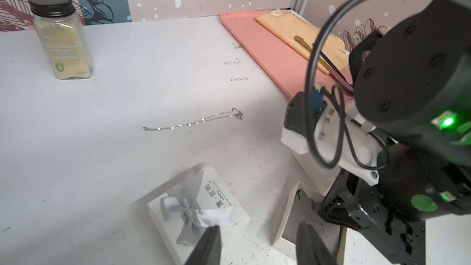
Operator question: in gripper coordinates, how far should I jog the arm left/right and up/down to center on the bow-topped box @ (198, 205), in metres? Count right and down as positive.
[-0.061, 0.092]
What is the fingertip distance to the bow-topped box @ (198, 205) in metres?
0.146
